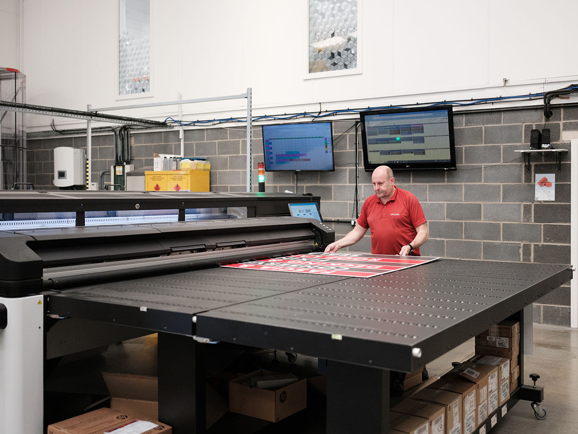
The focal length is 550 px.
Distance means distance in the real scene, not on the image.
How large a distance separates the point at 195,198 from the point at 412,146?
3.36m

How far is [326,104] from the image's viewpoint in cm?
640

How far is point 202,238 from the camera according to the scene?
275 centimetres

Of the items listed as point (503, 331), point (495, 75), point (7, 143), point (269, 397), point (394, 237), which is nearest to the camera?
point (269, 397)

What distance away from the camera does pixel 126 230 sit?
2.36 m

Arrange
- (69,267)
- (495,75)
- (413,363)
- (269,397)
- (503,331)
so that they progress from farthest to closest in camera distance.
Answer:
(495,75) → (503,331) → (269,397) → (69,267) → (413,363)

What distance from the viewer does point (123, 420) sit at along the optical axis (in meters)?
2.06

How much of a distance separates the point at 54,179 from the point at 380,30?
16.9 ft

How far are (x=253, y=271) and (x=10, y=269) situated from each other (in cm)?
105

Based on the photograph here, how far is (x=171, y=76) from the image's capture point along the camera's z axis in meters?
7.54

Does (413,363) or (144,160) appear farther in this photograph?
(144,160)

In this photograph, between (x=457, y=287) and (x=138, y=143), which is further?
(x=138, y=143)

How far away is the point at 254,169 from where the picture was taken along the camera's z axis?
279 inches

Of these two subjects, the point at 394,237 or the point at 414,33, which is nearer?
the point at 394,237

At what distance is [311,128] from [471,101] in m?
1.78

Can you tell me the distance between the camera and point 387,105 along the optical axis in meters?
6.03

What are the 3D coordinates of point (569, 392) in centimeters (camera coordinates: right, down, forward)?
(183, 115, 361)

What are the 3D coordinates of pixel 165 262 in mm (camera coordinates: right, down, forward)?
(-541, 199, 2393)

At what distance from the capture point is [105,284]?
6.82 ft

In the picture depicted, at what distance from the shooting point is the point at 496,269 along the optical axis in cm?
275

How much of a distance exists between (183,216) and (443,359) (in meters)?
2.46

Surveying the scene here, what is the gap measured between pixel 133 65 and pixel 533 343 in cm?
633

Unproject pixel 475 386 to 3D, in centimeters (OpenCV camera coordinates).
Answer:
(87, 79, 258)
